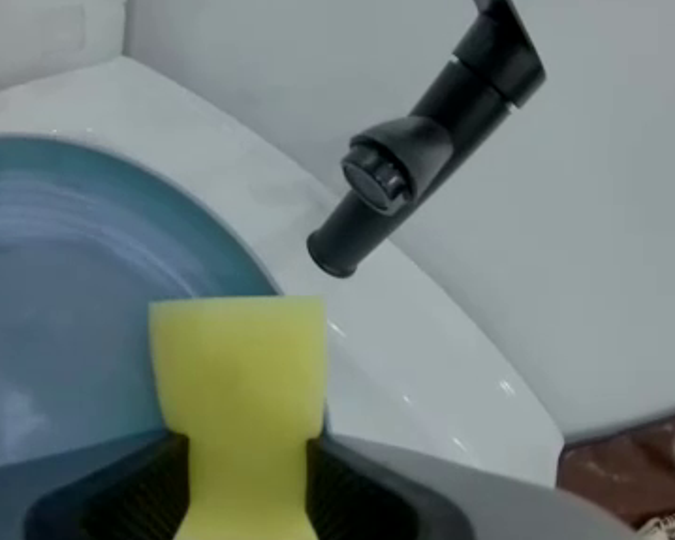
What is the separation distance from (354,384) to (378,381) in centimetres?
1.7

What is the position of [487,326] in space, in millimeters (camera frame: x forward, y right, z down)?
(290, 155, 54)

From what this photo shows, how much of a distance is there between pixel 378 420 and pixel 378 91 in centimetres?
26.1

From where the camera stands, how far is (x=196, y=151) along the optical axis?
0.221m

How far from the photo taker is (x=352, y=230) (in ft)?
0.630

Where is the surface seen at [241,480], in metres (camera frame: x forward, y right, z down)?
(0.087, -0.031, 0.080)

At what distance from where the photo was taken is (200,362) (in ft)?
0.299

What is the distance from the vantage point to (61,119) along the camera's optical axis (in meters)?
0.159

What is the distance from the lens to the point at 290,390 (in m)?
0.098

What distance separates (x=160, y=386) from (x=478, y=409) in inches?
9.81

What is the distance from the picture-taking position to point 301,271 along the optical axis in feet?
0.690

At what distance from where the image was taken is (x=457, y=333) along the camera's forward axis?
25.8 cm

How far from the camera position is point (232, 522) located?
0.082 meters

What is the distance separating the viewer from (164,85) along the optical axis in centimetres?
24.4

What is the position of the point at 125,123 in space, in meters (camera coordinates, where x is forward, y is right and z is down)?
(0.196, -0.182, -0.142)

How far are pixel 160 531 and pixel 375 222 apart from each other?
18.5 cm

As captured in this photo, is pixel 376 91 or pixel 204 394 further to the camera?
pixel 376 91

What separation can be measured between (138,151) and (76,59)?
0.193 meters

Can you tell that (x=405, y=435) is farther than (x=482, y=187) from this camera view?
No

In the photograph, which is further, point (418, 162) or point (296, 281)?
point (296, 281)

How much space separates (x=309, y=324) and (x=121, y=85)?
1.057ft

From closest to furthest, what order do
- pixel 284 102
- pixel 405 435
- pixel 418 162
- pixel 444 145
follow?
pixel 418 162, pixel 444 145, pixel 405 435, pixel 284 102

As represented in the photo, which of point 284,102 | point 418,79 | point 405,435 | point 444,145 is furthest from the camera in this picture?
point 284,102
